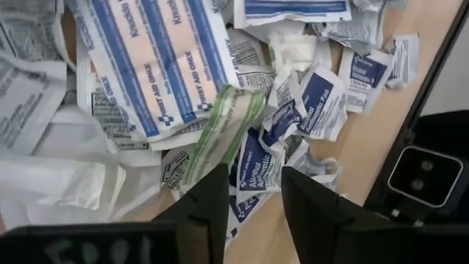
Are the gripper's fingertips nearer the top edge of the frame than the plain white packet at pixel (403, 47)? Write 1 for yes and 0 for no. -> 0
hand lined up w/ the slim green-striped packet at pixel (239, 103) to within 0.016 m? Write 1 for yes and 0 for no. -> 0
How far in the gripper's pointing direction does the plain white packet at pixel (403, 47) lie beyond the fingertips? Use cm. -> Approx. 10.8 cm
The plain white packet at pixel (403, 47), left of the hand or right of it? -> Right
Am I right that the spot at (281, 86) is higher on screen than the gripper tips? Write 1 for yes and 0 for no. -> 1
